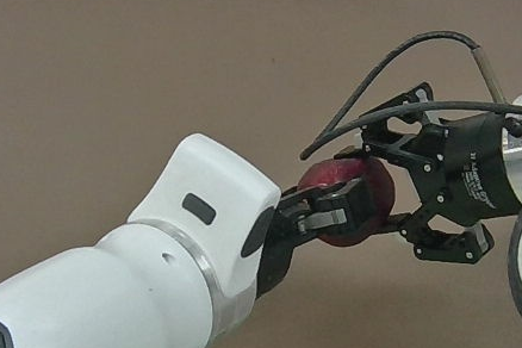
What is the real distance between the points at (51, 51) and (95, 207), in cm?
18.1
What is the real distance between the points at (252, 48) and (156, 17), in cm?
11.2
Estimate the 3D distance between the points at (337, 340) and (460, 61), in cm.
33.5
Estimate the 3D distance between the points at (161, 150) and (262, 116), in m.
0.117
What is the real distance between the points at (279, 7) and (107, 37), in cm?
19.4
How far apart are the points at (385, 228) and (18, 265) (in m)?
0.420
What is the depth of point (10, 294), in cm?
38.8
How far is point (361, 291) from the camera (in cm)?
86.7
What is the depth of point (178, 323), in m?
0.442
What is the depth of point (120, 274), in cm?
42.0
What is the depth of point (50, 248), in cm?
87.2
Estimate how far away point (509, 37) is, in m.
0.909
